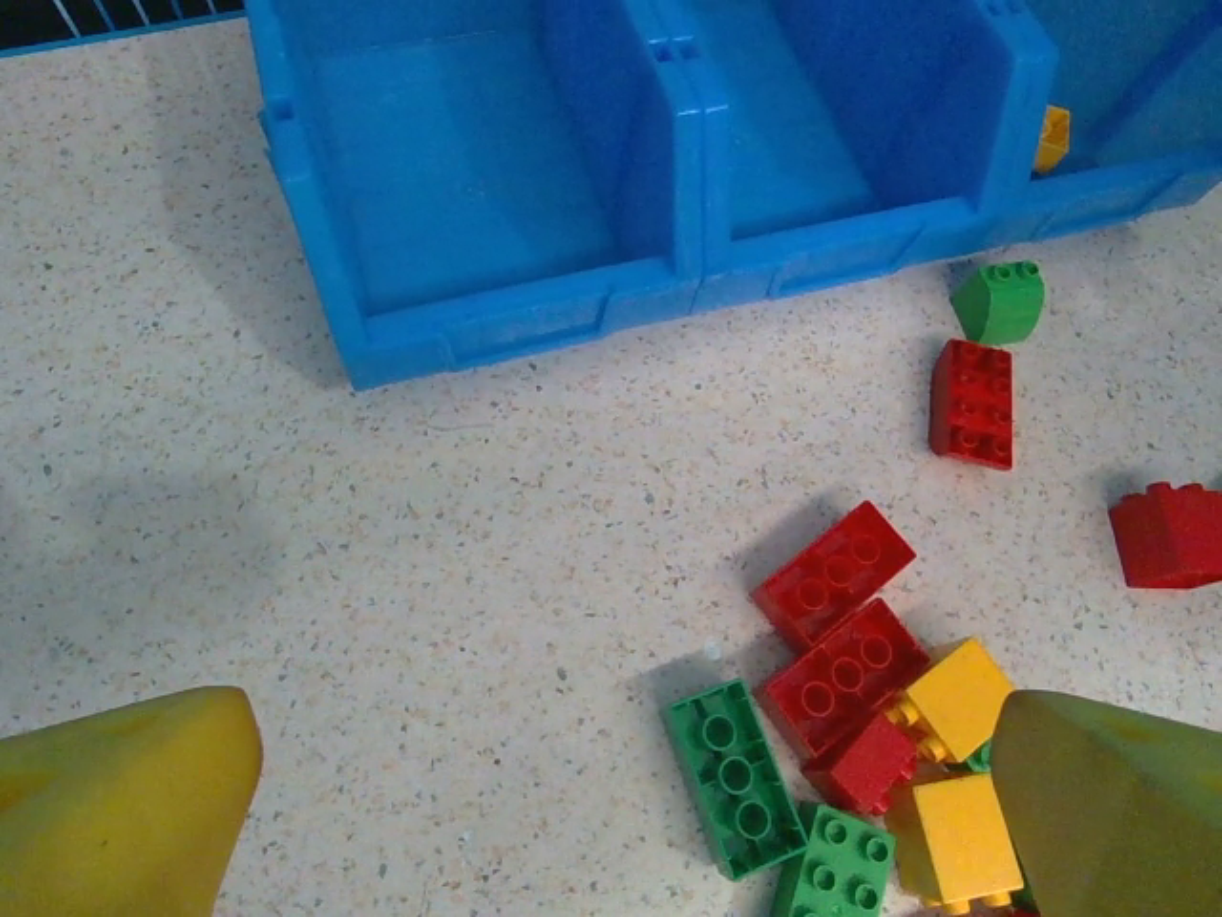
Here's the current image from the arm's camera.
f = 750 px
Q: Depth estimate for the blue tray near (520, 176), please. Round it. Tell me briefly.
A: Depth: 39 centimetres.
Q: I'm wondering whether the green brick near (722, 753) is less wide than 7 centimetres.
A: Yes
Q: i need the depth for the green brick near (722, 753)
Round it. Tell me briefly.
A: Around 28 centimetres.
